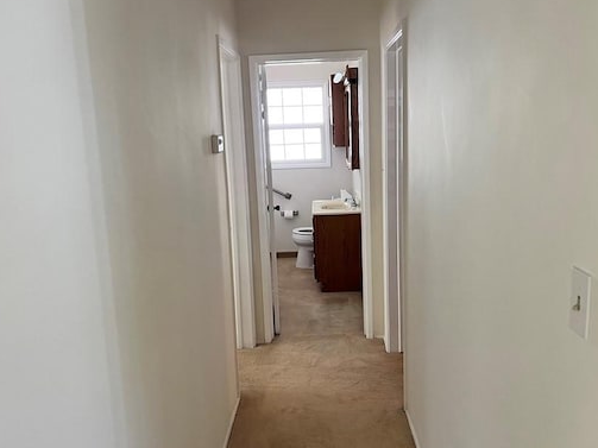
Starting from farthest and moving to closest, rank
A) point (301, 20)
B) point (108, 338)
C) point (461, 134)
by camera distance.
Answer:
point (301, 20) → point (461, 134) → point (108, 338)

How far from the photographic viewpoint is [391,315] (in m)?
3.75

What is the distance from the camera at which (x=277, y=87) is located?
630 centimetres

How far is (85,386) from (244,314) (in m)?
2.73

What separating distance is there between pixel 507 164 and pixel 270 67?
5159 millimetres

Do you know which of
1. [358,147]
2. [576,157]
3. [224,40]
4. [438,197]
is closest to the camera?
[576,157]

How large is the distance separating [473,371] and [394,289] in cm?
212

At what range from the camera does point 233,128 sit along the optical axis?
3.61m

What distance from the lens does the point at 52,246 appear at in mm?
1025

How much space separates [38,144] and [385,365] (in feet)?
9.76

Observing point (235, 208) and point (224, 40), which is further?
point (235, 208)

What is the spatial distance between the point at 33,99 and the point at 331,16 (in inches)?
117

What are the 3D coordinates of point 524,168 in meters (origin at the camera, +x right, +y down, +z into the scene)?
(0.49, -0.12, 1.19)

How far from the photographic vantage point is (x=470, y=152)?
161cm

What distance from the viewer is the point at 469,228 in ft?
5.40

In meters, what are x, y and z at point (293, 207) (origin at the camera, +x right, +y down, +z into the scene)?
(-0.07, -0.19, 6.42)

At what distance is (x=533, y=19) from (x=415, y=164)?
1.39 metres

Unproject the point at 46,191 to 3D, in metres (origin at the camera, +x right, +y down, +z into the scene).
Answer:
(-0.45, -0.06, 1.01)

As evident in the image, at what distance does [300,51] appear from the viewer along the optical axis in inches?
143

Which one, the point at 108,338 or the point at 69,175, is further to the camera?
the point at 108,338

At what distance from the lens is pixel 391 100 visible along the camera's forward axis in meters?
3.49

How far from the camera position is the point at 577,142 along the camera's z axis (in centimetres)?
94
